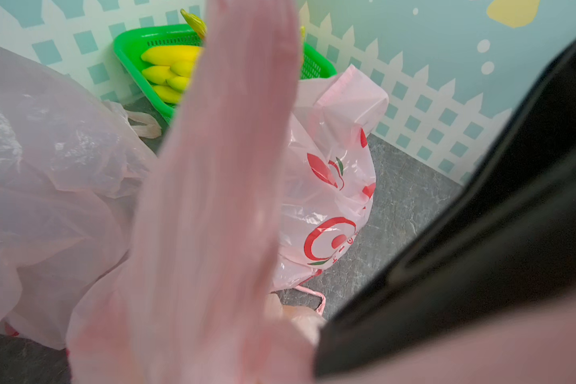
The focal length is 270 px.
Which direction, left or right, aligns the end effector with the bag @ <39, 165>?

left

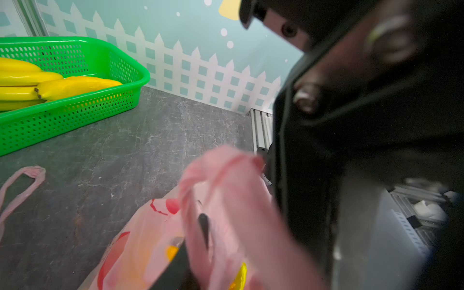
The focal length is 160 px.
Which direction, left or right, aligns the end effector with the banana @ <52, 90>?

left

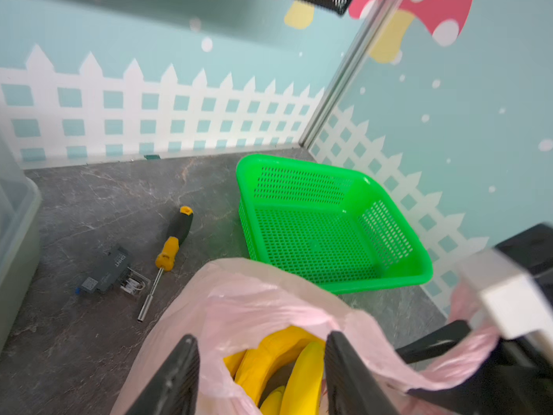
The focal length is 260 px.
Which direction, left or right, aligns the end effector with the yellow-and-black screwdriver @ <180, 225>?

left

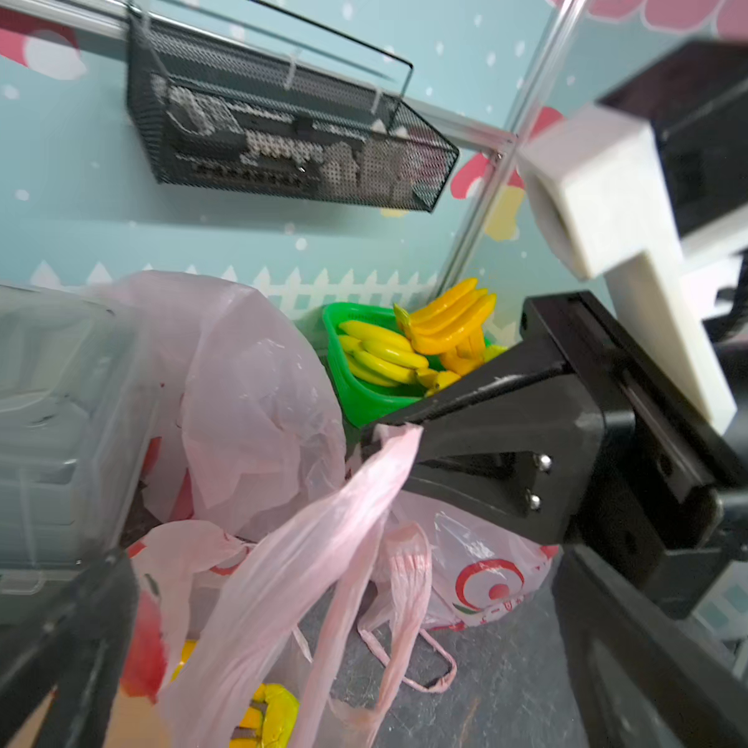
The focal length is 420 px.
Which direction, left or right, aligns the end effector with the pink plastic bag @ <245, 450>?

left

